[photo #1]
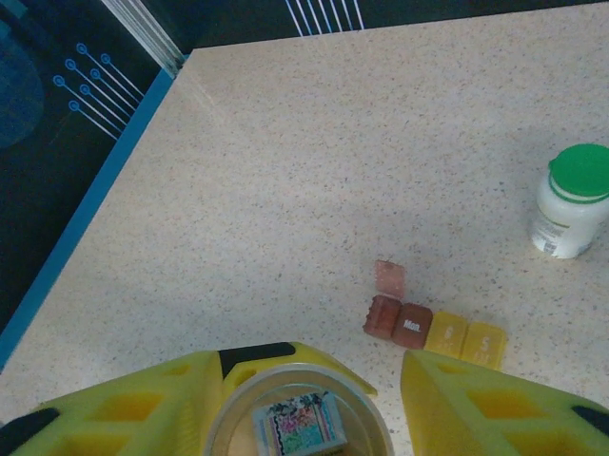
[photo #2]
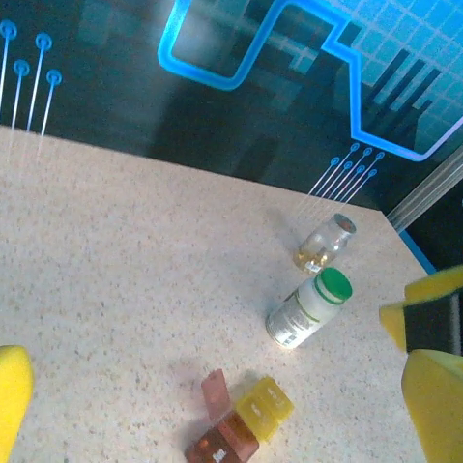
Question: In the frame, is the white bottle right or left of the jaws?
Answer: right

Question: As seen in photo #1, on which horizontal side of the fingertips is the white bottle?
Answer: right

